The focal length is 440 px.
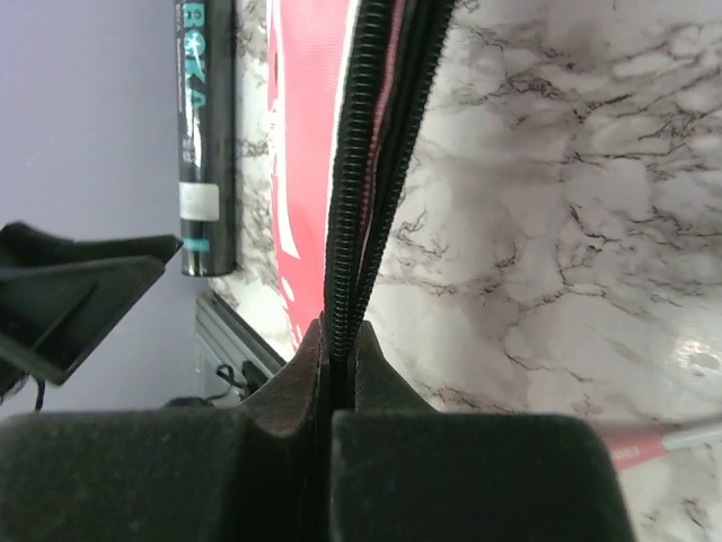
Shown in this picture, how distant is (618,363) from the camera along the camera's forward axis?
22.7 centimetres

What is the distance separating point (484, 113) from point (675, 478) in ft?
0.727

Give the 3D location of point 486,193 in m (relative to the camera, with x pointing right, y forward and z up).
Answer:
(0.078, 0.279, 0.050)

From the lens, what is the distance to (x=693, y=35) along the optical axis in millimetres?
191

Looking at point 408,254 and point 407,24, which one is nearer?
point 407,24

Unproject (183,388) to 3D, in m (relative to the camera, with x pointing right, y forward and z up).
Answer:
(-0.314, 0.766, -0.201)

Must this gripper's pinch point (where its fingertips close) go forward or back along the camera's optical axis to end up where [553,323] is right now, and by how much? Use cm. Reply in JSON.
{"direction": "forward", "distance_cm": 10.4}

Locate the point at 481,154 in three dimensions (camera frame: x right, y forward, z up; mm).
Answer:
(74, 280, 75)

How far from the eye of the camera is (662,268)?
0.681 ft

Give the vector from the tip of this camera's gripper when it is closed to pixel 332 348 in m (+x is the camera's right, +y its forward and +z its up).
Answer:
(-0.002, -0.038, 0.001)

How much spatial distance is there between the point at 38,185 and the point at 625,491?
65.8 cm

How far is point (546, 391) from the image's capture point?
10.23 inches

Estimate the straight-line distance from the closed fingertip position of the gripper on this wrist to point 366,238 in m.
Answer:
0.060

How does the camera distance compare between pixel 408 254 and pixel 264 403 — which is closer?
pixel 264 403

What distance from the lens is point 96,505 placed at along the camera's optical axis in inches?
1.19

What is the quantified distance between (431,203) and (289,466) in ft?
0.925

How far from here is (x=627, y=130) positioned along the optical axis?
21.4 cm

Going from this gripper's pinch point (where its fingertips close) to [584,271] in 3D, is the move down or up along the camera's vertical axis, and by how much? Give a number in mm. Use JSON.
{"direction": "up", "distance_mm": 21}

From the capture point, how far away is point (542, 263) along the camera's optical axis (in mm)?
255

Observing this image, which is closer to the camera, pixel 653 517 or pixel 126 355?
pixel 653 517

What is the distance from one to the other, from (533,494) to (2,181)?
0.666 meters

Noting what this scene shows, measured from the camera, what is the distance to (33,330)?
0.243m

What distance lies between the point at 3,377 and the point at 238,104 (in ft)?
1.269

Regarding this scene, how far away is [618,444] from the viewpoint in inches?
8.67

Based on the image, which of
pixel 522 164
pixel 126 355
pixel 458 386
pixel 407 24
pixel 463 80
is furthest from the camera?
pixel 126 355

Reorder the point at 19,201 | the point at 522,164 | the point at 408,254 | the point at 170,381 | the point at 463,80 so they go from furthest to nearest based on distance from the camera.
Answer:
the point at 170,381 → the point at 19,201 → the point at 408,254 → the point at 463,80 → the point at 522,164

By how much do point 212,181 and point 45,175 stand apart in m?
0.218
